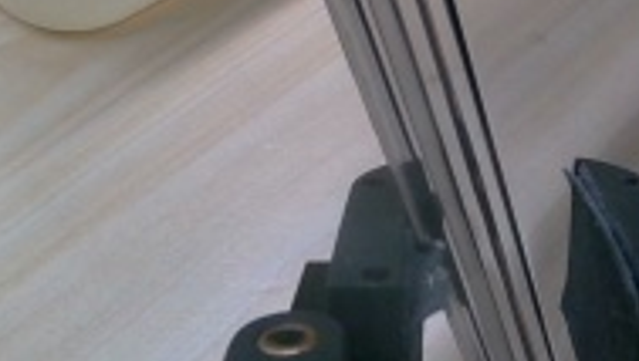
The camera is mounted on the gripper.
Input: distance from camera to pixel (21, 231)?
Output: roughly 19.8 centimetres
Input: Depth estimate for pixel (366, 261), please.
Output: roughly 8.2 centimetres
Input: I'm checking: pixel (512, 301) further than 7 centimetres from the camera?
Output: yes
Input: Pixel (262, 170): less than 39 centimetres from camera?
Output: yes
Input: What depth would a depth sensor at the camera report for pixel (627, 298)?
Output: roughly 7.6 centimetres
